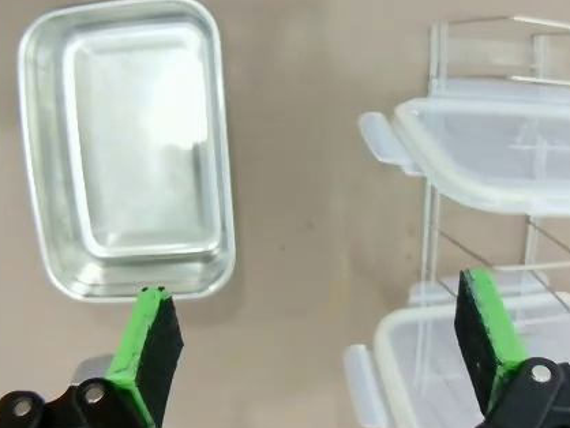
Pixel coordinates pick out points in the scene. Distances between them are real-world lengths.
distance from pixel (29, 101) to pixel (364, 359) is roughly 274 millimetres
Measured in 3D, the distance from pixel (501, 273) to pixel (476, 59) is 175 millimetres.
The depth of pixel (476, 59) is 334 millimetres.
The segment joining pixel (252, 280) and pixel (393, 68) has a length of 187 millimetres.
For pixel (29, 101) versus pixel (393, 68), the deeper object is pixel (393, 68).
